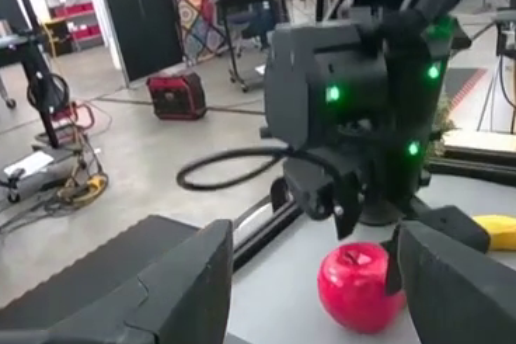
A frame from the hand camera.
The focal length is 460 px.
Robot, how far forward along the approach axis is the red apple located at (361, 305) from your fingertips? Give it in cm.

~23.7 centimeters

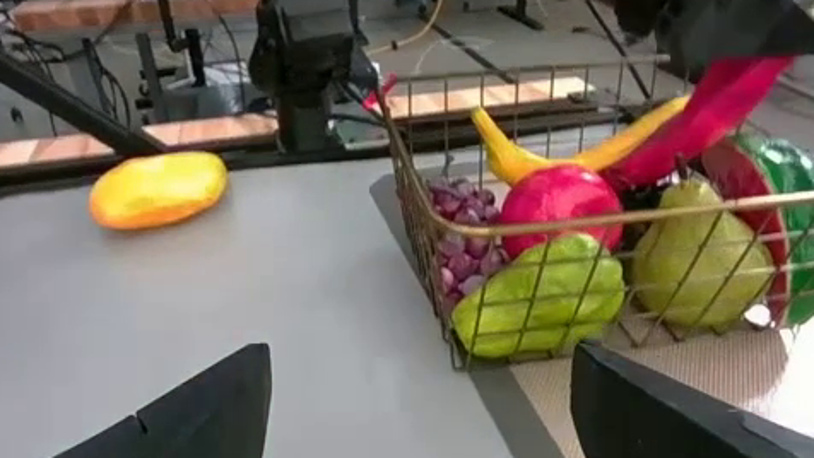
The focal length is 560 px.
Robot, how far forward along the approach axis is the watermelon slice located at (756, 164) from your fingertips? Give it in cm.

~23.0 centimeters

